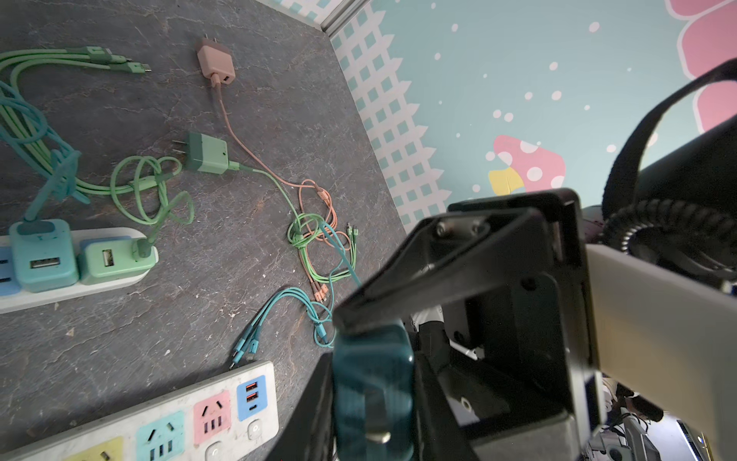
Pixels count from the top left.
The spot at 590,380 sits 10.8 cm from the camera.
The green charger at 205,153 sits 33.0 cm from the camera.
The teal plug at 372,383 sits 8.1 cm from the camera.
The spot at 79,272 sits 19.9 cm from the camera.
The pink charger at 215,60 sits 37.9 cm from the camera.
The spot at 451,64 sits 64.3 cm from the camera.
